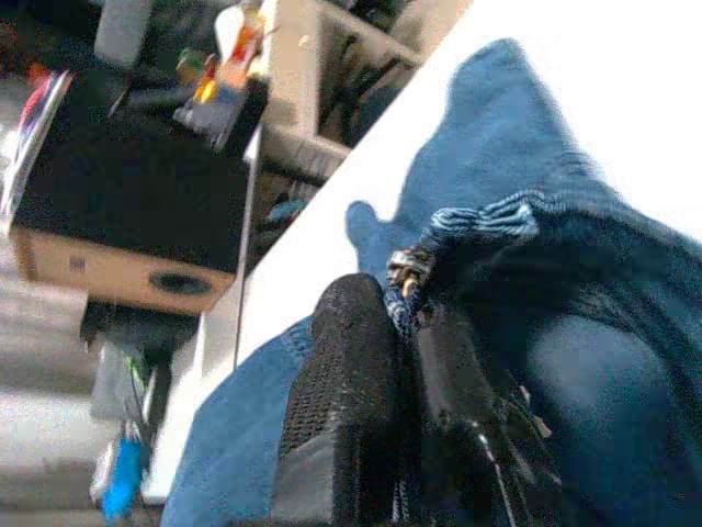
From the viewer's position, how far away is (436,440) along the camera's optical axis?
5.8cm

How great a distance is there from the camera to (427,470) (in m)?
0.060

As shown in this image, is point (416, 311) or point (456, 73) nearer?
point (416, 311)

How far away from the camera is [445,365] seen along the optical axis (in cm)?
6.4

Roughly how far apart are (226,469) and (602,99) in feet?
0.810

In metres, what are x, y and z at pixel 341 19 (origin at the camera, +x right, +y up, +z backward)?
(-0.031, 0.673, -1.204)

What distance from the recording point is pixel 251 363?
211mm

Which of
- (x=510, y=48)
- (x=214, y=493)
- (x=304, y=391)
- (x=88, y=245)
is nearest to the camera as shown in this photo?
(x=304, y=391)

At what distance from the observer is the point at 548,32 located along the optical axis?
0.266m

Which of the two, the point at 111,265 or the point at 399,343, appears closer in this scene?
the point at 399,343

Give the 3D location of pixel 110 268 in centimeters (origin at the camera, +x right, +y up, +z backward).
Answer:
(-41.2, -0.4, -75.1)

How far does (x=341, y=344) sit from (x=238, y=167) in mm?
857

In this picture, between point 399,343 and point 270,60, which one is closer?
point 399,343

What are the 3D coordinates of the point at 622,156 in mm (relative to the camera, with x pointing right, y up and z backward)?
(126, 51, -206)

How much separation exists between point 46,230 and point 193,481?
64.4 cm

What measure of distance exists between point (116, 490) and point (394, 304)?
1.316 meters

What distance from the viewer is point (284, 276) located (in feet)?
1.904

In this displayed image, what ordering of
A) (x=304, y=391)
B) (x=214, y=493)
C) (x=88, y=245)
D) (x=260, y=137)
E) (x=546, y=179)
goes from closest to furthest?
1. (x=304, y=391)
2. (x=214, y=493)
3. (x=546, y=179)
4. (x=88, y=245)
5. (x=260, y=137)

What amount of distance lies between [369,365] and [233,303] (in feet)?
2.410

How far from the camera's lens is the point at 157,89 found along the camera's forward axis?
3.254ft

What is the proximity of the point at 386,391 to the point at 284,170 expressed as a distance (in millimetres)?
932

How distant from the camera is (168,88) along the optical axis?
0.995 meters

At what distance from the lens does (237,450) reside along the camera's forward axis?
0.183 m
